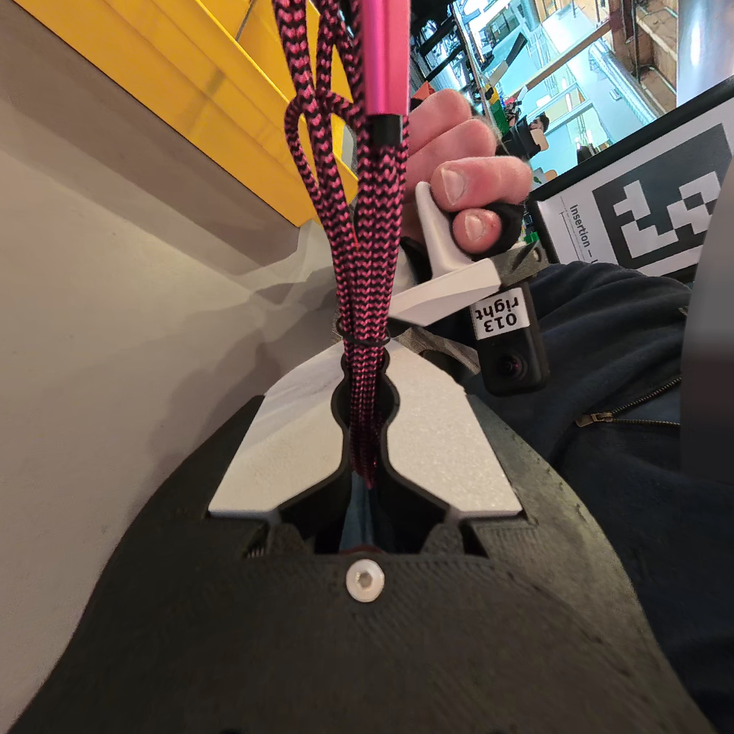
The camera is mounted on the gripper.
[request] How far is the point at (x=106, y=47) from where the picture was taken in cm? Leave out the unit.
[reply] 22.9
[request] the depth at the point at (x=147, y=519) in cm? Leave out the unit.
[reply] 6.1
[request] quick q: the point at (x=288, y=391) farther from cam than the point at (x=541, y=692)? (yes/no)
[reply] yes
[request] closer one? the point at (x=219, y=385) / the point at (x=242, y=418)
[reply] point at (x=242, y=418)
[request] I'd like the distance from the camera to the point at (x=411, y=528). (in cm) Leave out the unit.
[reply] 7.3
